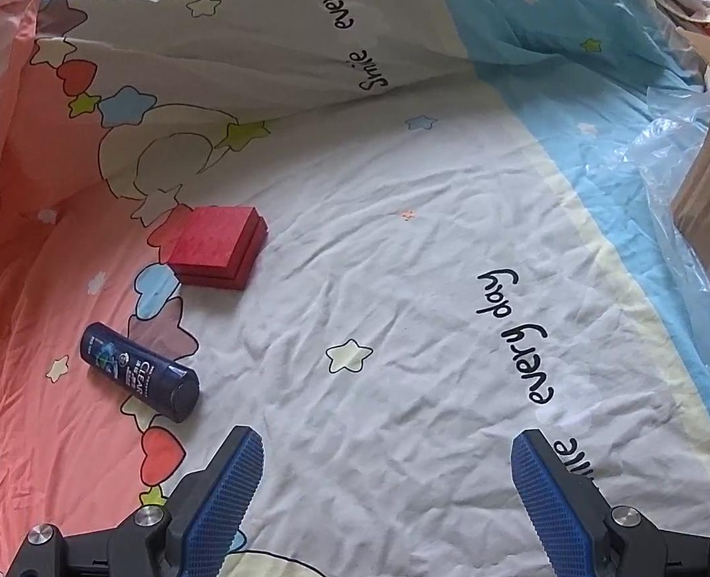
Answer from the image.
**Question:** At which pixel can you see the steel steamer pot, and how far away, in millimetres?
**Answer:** not in frame

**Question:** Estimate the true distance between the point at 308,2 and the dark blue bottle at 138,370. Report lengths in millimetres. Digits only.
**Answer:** 377

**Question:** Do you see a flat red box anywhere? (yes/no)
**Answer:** yes

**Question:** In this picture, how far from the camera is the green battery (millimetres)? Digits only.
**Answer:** not in view

